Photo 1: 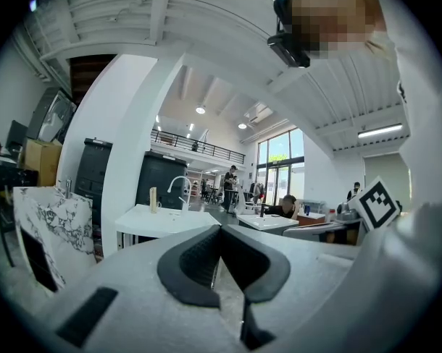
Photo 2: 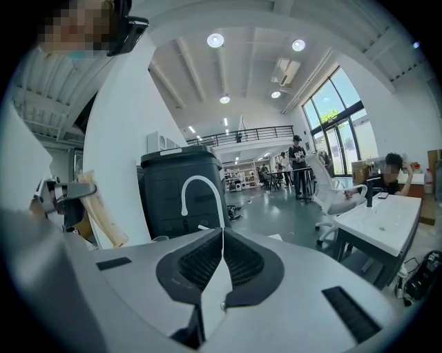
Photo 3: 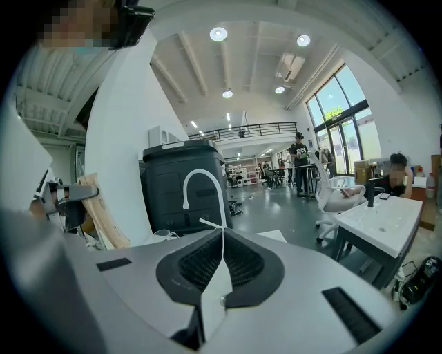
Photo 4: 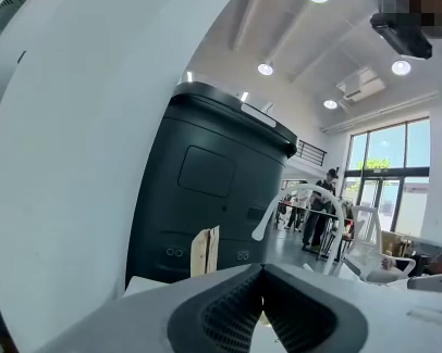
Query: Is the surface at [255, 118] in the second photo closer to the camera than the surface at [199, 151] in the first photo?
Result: Yes.
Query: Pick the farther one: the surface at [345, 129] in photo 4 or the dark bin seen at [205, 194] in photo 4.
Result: The surface at [345, 129] in photo 4.
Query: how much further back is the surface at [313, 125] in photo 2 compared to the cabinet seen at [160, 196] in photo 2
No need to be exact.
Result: 11 ft.
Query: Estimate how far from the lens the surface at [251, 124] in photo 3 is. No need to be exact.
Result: 17 ft.
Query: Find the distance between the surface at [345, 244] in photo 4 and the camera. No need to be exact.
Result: 7 ft.
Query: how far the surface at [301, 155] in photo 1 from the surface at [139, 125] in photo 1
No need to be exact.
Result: 19 ft.
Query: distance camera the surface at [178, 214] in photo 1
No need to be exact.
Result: 3 ft.
